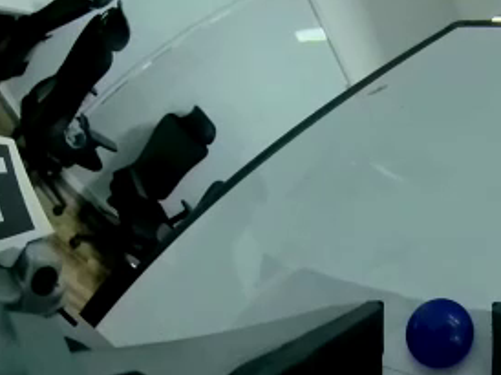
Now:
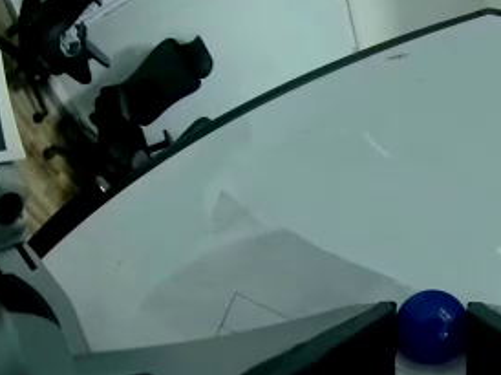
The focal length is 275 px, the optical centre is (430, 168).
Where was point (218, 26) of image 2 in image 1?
[212, 92]
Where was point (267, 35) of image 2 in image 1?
[261, 91]
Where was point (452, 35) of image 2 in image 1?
[430, 55]
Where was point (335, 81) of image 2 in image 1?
[331, 123]
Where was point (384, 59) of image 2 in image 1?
[370, 93]
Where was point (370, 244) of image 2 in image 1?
[387, 265]
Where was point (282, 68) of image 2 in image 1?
[282, 120]
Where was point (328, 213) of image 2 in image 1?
[345, 245]
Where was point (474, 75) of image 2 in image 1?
[456, 89]
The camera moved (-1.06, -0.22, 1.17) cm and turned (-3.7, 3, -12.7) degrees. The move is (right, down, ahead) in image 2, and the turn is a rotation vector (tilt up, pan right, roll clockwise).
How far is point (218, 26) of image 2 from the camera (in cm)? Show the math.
In image 1: (212, 92)
Lens distortion: too large to triangulate
Estimated depth ~ 167.6 cm
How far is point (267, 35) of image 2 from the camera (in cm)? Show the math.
In image 1: (261, 91)
Lens distortion: too large to triangulate
Estimated depth ~ 196.7 cm
